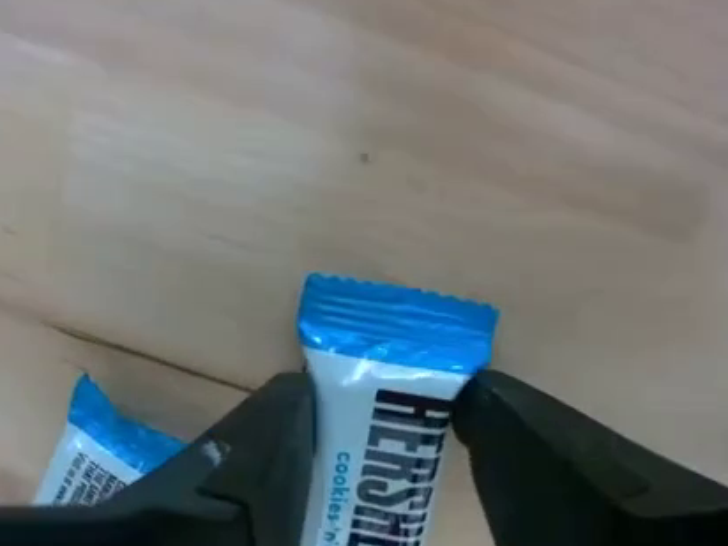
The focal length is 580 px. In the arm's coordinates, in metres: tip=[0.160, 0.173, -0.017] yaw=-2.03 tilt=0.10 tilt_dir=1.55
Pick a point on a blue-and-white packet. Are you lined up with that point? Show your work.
Blue-and-white packet: pixel (394, 421)
Spot straight below the gripper: (402, 386)
Offset right in the picture ≈ -0.001 m
Offset up in the picture ≈ 0.000 m
Picture right, in the arm's axes = (cos(yaw), sin(yaw)) = (cos(-2.03), sin(-2.03)) = (-0.443, -0.896)
Picture up, in the arm's axes = (-sin(yaw), cos(yaw)) = (0.896, -0.443)
Move = offset right × picture right + offset up × picture up = -0.001 × (-0.443, -0.896) + 0.000 × (0.896, -0.443) = (0.000, 0.001) m
Target = tip + move = (0.160, 0.173) + (0.000, 0.001) = (0.160, 0.174) m
Length of the move = √(0.000² + 0.001²) = 0.001 m
Lined up (within 0.02 m)? 0.001 < 0.02, so yes
